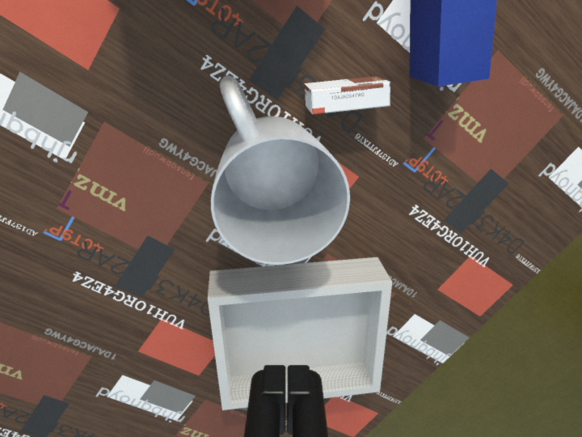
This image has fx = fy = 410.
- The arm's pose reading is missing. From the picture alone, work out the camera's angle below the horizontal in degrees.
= 63
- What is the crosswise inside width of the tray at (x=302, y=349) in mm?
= 105
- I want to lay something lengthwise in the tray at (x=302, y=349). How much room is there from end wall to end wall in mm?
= 126
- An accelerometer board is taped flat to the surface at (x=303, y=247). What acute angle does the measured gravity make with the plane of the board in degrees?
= 2
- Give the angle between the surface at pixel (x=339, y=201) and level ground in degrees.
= 87
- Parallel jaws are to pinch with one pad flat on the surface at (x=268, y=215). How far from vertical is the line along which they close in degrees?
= 85
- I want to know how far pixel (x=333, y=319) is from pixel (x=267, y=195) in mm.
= 133
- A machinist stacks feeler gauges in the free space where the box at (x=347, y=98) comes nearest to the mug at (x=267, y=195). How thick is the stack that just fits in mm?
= 10
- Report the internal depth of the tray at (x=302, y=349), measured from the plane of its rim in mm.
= 29
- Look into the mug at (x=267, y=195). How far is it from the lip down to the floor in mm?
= 67
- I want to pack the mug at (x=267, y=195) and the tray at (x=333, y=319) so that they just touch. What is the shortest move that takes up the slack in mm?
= 49
